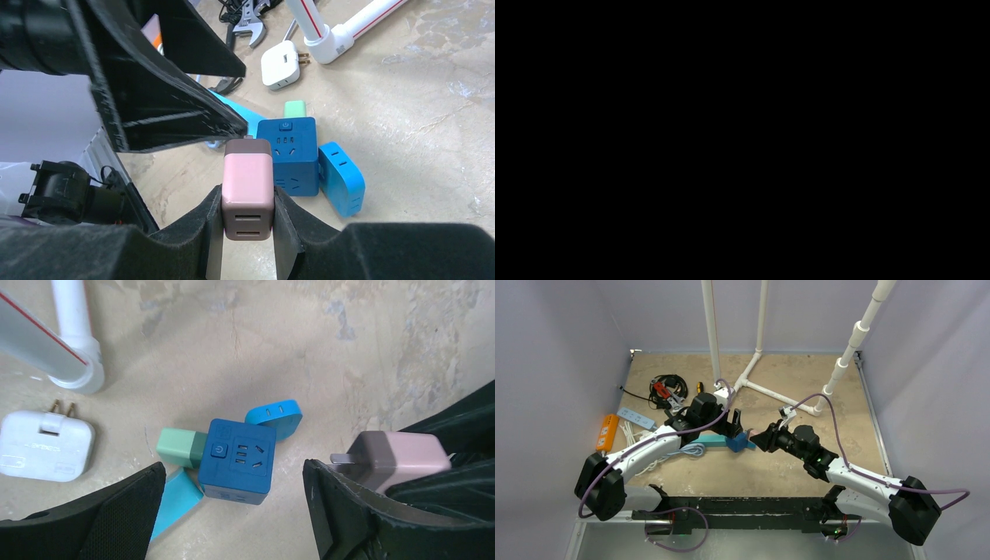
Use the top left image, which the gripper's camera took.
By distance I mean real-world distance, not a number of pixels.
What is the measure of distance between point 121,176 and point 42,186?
0.167 meters

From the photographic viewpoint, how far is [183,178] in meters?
0.417

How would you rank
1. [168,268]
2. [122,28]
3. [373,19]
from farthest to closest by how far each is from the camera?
1. [373,19]
2. [122,28]
3. [168,268]

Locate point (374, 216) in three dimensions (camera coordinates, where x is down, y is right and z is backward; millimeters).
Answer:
(70, 117, -242)

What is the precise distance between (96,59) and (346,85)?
10.85 inches

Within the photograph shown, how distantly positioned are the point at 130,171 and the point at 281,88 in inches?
13.89

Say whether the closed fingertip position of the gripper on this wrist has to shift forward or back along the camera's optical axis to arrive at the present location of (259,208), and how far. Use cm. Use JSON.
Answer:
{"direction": "back", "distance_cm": 3.1}

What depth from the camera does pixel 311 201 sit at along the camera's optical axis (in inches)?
11.11

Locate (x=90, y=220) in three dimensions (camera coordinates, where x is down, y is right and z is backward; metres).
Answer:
(0.128, -0.266, -0.416)

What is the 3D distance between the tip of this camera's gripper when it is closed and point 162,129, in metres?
0.070

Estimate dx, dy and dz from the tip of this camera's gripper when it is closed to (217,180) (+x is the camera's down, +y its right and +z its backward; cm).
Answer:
(2.7, -4.9, -22.5)

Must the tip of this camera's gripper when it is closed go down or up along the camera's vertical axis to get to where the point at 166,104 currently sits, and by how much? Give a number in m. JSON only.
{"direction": "up", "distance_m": 0.050}

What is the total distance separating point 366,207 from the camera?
24.9cm

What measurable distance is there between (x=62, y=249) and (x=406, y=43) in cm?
35.5

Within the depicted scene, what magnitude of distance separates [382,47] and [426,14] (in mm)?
57

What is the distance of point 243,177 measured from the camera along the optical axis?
0.409 feet

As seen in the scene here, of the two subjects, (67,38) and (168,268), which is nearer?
(168,268)

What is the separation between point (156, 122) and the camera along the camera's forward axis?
0.159 meters

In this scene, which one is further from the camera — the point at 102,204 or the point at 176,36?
the point at 102,204

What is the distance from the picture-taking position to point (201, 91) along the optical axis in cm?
15.3

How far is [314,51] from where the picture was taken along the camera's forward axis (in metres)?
0.316

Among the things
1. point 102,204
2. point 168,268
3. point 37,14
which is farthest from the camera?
point 102,204

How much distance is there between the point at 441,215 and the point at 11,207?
49.5cm

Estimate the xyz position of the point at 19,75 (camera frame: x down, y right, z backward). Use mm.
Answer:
(-143, -491, -528)

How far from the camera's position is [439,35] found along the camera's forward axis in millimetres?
274

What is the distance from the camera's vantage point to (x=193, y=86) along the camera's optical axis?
0.149 m

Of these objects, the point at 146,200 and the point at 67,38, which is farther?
the point at 146,200
